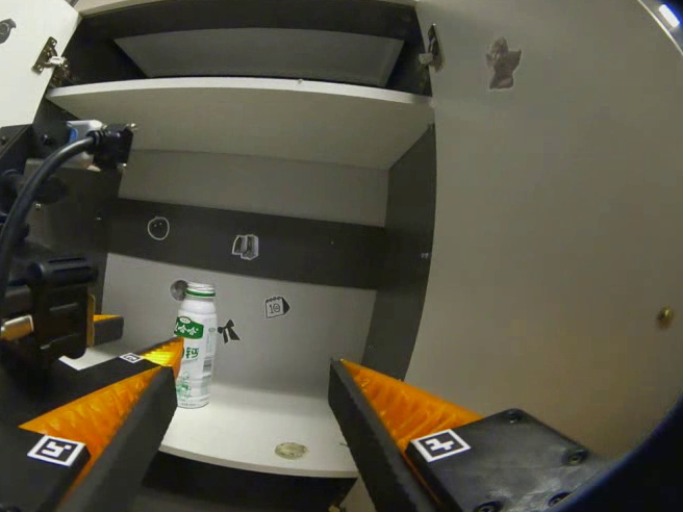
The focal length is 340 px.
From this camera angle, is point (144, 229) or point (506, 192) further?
point (144, 229)

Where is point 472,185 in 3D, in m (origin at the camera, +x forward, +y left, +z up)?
(0.228, -0.099, 0.053)

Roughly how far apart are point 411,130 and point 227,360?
47.3 centimetres

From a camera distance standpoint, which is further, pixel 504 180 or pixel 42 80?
pixel 42 80

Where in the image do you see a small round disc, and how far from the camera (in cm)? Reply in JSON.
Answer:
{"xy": [291, 451], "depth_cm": 32.9}

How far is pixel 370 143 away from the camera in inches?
16.91

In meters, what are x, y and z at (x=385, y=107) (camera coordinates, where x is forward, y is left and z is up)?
(0.322, -0.056, 0.173)

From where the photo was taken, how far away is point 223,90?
0.949ft

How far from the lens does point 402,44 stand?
0.398 m

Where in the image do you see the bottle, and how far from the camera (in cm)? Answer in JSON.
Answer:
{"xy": [196, 348], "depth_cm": 37.4}

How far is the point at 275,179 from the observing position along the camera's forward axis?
511 mm

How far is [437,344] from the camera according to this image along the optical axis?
250 mm

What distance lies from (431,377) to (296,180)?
392mm

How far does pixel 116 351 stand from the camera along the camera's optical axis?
46.3 cm

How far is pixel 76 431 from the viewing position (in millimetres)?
69

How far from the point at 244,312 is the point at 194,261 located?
12.4cm

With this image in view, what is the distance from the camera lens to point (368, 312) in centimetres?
52.9

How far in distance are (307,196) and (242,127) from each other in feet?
0.546

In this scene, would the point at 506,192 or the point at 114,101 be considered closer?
the point at 506,192
